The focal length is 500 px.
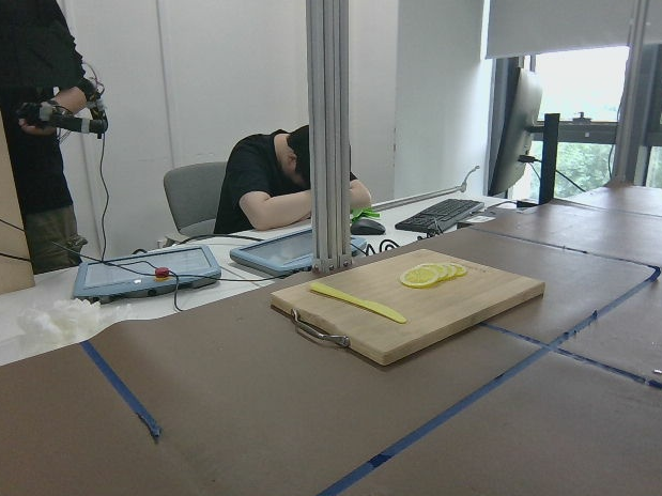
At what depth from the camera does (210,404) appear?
1.603 feet

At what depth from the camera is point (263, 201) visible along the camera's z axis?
1.528 metres

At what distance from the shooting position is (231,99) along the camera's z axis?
2737 mm

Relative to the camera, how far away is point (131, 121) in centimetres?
242.8

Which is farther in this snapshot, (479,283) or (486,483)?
(479,283)

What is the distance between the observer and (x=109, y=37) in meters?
2.286

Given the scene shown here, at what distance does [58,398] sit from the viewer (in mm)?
507

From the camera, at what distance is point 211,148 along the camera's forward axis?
271.4cm

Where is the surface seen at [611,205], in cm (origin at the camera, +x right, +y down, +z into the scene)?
(72.5, -10.9, 127.9)

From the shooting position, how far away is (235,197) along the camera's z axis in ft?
5.218

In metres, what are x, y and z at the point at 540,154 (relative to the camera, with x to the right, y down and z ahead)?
(0.626, -0.280, 1.482)

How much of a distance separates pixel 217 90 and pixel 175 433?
2.492 metres

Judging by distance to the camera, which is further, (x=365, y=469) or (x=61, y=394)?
(x=61, y=394)

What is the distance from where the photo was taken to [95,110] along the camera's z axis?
1.215 meters

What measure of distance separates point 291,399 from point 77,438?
0.639 feet

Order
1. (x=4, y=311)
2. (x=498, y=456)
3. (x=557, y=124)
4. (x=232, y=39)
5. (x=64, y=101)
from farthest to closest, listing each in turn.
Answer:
(x=232, y=39) > (x=557, y=124) > (x=64, y=101) > (x=4, y=311) > (x=498, y=456)

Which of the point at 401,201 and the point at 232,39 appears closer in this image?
the point at 401,201

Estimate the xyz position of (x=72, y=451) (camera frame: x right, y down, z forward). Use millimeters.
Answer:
(-223, 176, 428)

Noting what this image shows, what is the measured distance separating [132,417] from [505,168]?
1.111 metres

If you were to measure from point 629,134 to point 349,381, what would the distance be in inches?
54.22

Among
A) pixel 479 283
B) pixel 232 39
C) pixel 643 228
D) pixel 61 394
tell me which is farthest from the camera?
pixel 232 39

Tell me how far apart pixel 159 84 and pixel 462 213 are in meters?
1.687

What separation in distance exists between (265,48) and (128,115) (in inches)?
34.24
